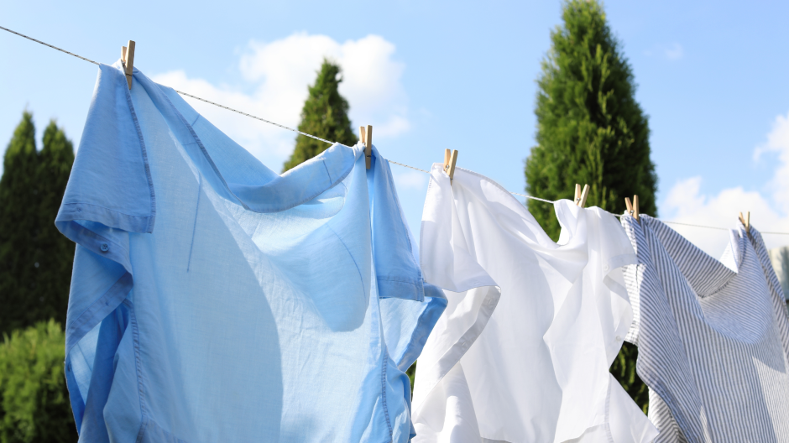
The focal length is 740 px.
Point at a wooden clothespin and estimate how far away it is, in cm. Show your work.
Pixel: (128, 61)
Endpoints: (128, 40), (128, 88)
Size in the image = 88 - 40 = 48 px
Physical size ~ 7.0 cm
Depth = focal length * physical size / size in the image = 740 * 7.0 / 48 = 107.9 cm
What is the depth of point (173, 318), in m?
1.01
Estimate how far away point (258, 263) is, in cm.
111.5
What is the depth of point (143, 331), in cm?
95.3
